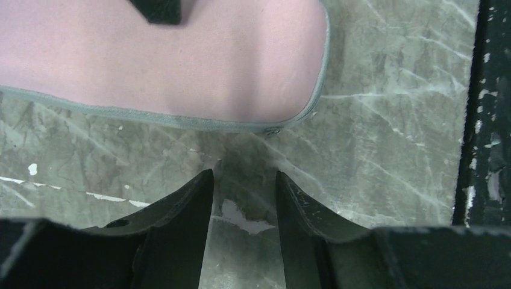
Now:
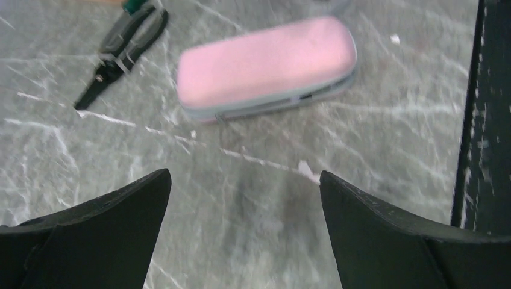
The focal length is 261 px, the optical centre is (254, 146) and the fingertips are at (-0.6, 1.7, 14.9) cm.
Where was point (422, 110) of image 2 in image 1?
[408, 93]
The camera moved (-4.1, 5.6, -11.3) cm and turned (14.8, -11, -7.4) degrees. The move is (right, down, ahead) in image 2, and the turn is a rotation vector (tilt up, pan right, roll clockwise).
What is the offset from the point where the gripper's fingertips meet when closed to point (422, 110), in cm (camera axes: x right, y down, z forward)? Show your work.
Same point in image 1: (408, 93)
Lens distortion: small
Corrected for the turn = (408, 93) rotated by (-14.8, 11, 7.4) degrees = (485, 185)
Shift in y = 185 - 110 = 75 px
Pixels from centre = 185 - 146 = 39 px
Depth = (focal length * move down - pixels from centre * move ahead) / shift = (261 * 5.6 - 39 * (-11.3)) / 75 = (1461.6 - (-440.7)) / 75 = 1902.3 / 75 = 25.4 cm
Right of the camera: about 16.6 cm
Down from the camera: about -3.5 cm
Offset = (right, down, depth) - fingertips = (16.6, -3.5, 25.4) - (-0.6, 1.7, 14.9) = (17.2, -5.2, 10.5) cm
Between the fingers? no
